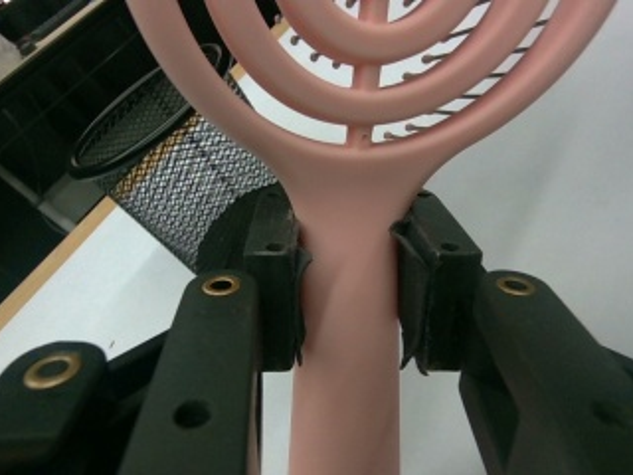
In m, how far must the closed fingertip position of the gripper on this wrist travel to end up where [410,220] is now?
0.025

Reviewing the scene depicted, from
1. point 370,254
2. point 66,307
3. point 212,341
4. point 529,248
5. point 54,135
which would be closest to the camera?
point 212,341

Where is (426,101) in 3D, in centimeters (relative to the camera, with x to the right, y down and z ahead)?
(2.0, -2.4, 7.7)

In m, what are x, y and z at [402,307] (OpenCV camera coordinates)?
(0.018, 0.015, 0.092)

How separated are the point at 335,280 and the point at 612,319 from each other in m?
0.107

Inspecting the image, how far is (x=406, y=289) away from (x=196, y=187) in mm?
124

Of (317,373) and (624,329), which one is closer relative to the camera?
(317,373)

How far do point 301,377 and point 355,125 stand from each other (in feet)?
0.184

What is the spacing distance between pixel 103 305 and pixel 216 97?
0.261 m

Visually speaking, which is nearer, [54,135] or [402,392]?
[402,392]

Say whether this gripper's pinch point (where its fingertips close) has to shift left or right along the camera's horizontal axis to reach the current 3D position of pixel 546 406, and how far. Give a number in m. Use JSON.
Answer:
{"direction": "right", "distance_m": 0.018}

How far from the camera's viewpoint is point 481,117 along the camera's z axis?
0.254 ft

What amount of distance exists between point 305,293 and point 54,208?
170.1 centimetres

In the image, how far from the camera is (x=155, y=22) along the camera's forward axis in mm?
65

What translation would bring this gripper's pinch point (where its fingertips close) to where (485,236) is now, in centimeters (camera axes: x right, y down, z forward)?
(6.3, -0.2, 7.2)

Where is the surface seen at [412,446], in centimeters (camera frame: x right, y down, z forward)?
(3.2, 7.0, 14.3)

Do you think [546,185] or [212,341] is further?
[546,185]

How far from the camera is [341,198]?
8.7cm

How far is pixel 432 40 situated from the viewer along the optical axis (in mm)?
75

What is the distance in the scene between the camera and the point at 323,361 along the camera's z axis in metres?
0.094

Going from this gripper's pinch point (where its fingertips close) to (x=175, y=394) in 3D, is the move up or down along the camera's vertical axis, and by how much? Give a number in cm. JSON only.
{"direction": "down", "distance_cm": 1.8}

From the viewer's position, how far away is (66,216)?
155.0 centimetres

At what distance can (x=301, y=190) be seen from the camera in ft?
0.287

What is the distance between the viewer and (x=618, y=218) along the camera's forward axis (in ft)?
0.530

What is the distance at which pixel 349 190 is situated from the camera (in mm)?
87

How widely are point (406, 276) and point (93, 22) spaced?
1215mm

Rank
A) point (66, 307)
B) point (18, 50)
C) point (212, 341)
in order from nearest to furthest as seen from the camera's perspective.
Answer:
point (212, 341)
point (66, 307)
point (18, 50)
